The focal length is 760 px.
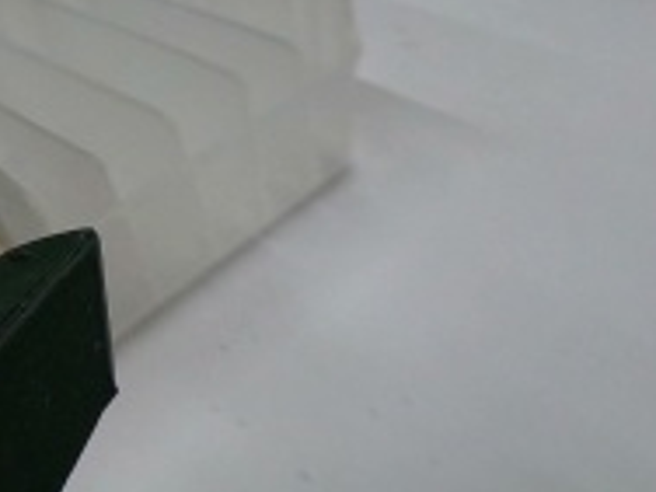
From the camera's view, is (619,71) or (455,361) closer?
(455,361)

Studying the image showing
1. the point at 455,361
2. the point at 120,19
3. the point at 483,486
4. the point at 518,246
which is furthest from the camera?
the point at 120,19

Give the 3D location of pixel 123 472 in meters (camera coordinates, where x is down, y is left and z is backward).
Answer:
(0.062, 0.056, -0.210)

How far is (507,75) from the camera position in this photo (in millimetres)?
350

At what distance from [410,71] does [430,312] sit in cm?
15.4

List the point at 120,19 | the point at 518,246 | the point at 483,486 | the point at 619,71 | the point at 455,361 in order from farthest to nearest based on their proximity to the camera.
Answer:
the point at 619,71 > the point at 120,19 > the point at 518,246 > the point at 455,361 > the point at 483,486

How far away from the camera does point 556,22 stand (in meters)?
0.39

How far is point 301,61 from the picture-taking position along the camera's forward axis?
0.25m

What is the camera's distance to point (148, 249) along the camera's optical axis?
22.6 centimetres

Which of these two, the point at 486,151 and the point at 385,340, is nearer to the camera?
the point at 385,340

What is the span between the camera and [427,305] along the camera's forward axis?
24.7 centimetres

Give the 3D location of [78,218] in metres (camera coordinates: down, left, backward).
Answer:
(-0.008, 0.068, -0.209)

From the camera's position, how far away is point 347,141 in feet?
0.96

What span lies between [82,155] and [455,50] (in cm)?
21.8

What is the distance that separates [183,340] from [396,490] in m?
0.09

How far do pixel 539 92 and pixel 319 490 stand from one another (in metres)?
0.21

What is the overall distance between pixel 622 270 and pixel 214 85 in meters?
0.15

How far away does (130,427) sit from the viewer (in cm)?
22.0

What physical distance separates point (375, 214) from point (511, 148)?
0.07 meters

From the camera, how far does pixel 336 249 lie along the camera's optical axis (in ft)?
0.88

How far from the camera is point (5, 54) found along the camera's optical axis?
27.9cm

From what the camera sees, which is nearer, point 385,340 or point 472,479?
point 472,479

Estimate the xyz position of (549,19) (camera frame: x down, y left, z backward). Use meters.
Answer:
(-0.117, -0.115, -0.388)
